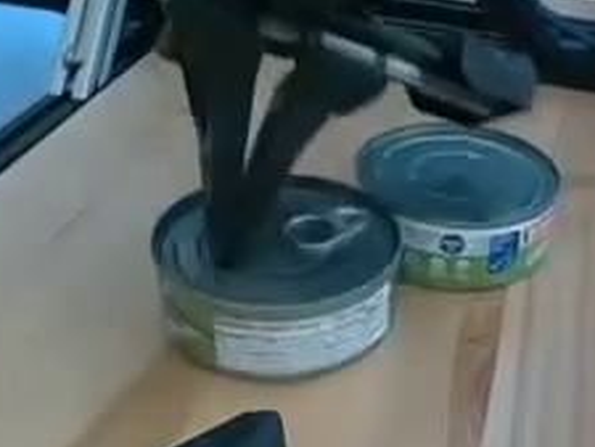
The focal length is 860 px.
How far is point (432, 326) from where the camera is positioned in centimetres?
32.1

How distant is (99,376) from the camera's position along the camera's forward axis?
30.4 centimetres

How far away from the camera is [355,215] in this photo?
32.5 centimetres

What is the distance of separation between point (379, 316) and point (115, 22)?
266 millimetres

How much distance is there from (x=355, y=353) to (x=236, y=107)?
0.091 m

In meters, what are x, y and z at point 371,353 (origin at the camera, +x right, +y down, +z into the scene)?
(0.026, 0.046, 0.310)

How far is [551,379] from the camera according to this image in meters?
0.294

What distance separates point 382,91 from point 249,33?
47 millimetres

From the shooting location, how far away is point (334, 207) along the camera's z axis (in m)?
0.330

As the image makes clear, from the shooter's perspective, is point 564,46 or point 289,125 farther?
point 564,46

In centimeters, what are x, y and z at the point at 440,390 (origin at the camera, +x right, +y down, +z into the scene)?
(4.8, 5.7, 29.1)

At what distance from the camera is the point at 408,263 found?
339 millimetres

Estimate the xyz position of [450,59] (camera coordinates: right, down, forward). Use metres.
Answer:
(0.054, -0.058, 0.306)

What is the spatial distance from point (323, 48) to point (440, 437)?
5.24 inches

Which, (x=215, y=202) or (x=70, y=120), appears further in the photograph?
(x=70, y=120)

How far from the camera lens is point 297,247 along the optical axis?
31.1 cm

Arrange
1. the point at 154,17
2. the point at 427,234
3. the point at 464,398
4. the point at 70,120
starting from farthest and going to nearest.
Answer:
the point at 154,17 → the point at 70,120 → the point at 427,234 → the point at 464,398

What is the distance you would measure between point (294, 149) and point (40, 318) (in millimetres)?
109

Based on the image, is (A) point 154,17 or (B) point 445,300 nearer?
(B) point 445,300

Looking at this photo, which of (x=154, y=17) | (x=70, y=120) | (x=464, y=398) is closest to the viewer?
(x=464, y=398)

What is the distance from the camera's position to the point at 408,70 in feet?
1.008

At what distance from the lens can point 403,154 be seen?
0.364 meters

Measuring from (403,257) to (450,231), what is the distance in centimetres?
2.5
